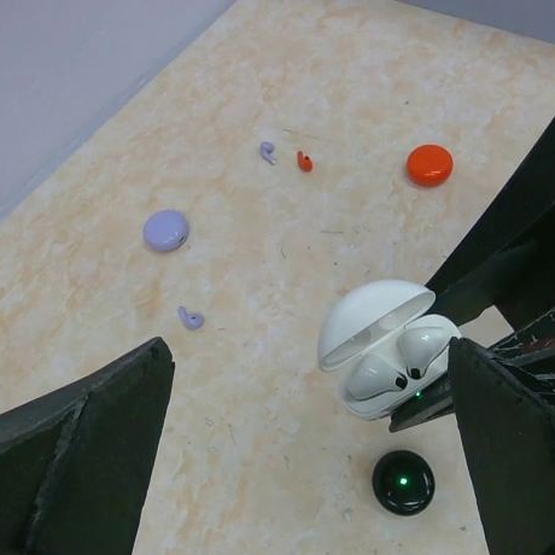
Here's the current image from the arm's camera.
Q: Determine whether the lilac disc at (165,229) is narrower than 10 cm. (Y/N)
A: Y.
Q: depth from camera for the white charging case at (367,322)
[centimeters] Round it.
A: 15 cm.
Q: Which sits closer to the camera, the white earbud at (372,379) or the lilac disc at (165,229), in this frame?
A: The white earbud.
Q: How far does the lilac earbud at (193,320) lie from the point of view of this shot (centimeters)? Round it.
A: 47 cm.
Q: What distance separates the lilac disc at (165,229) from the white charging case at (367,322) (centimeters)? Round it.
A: 41 cm.
